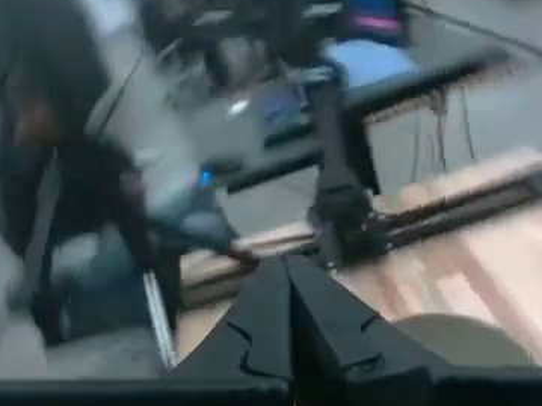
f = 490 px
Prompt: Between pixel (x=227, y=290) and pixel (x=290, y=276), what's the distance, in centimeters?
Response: 88.1 centimeters

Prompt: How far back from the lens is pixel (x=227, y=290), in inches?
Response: 37.7 inches

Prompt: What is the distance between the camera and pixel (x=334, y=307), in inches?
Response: 3.2 inches

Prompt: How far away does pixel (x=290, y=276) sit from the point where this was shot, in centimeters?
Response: 9.5 centimeters

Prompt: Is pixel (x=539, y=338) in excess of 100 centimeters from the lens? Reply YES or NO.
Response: NO

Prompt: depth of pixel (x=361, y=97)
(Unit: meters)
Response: 1.204 meters

